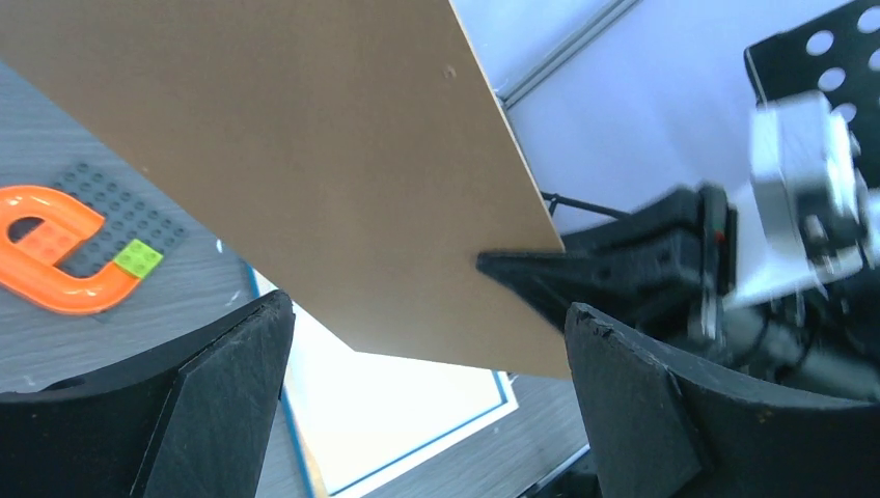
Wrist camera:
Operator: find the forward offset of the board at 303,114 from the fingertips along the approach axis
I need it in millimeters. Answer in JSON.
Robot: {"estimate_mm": 129}
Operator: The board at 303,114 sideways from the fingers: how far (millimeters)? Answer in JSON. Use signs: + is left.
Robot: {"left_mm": 70}
